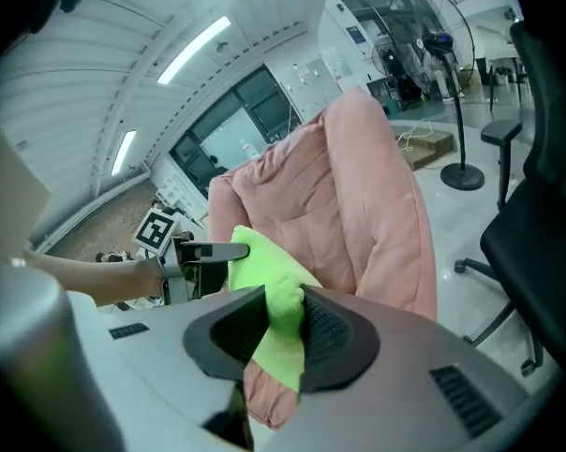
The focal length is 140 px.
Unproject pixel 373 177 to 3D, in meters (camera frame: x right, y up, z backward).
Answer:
(0.144, 0.076, -0.195)

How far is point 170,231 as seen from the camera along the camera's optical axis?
0.572 ft

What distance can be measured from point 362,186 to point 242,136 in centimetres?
387.7

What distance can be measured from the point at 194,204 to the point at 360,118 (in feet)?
14.734

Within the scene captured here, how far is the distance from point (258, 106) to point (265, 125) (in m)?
0.518

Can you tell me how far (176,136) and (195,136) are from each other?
538mm

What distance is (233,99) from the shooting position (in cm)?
263.0

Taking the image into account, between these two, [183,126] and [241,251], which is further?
[183,126]

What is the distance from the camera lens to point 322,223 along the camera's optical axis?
0.377 m

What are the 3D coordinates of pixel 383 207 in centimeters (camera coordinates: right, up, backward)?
(14.7, 2.6, -18.0)

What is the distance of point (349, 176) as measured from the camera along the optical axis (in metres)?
0.250

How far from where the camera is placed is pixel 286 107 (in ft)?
8.871

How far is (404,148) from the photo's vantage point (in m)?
1.221

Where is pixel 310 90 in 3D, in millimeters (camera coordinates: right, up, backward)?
(500, 2483, -1947)

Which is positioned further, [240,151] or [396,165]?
[240,151]

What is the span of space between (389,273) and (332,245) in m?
0.210

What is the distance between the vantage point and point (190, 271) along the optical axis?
0.706 feet

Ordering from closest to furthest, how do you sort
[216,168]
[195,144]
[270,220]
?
[270,220], [216,168], [195,144]

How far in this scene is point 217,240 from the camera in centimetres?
52.0

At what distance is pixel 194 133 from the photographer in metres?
3.122

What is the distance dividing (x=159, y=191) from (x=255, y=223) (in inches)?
191.29

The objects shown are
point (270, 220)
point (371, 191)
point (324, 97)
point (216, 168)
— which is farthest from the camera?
point (324, 97)

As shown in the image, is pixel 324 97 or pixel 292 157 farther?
pixel 324 97
